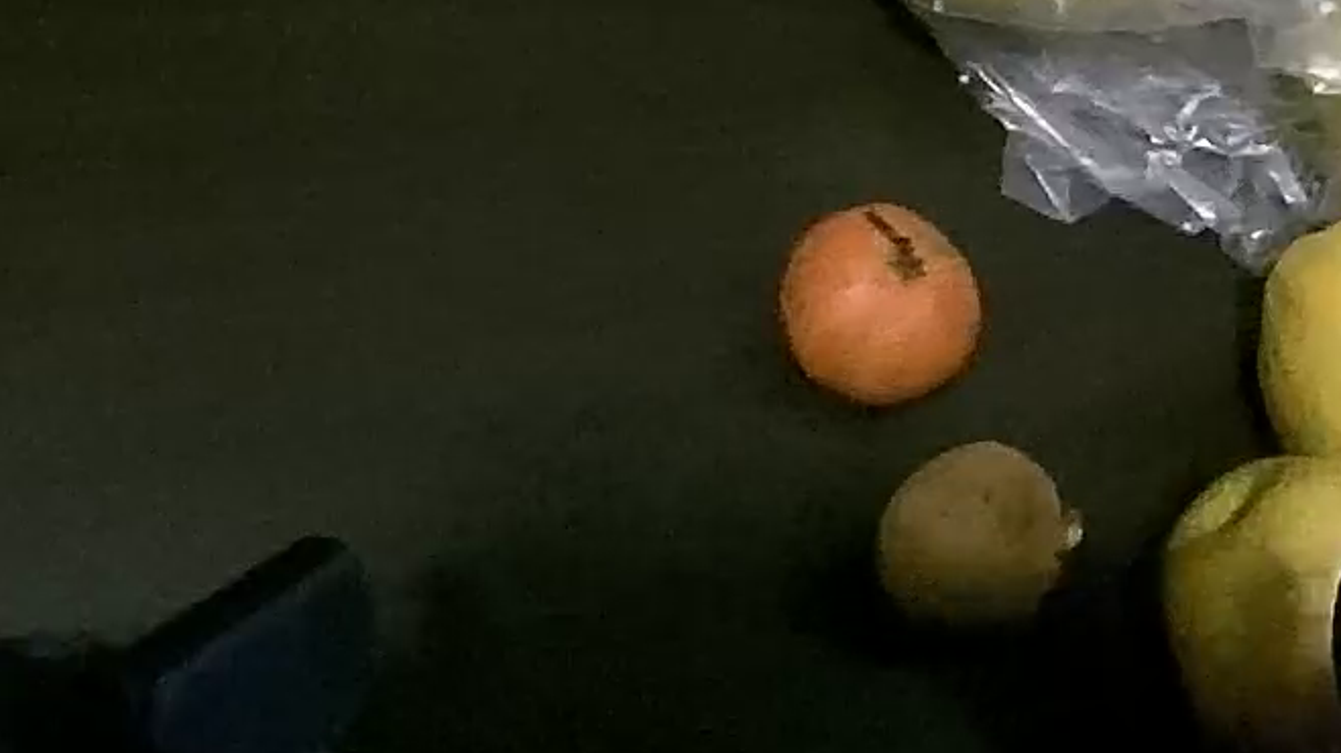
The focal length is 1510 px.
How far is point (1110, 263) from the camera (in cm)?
26.3
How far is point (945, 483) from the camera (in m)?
0.20
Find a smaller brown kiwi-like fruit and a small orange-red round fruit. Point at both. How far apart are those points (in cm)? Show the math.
Smaller brown kiwi-like fruit: at (975, 530), depth ~ 20.2 cm
Small orange-red round fruit: at (882, 306), depth ~ 21.6 cm
Offset across the image ~ 3.2 cm
Depth offset = 21.6 - 20.2 = 1.4 cm
Total distance = sqrt(offset across the image**2 + depth offset**2) = sqrt(3.2**2 + 1.4**2) = 3.5 cm
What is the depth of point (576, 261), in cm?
22.6
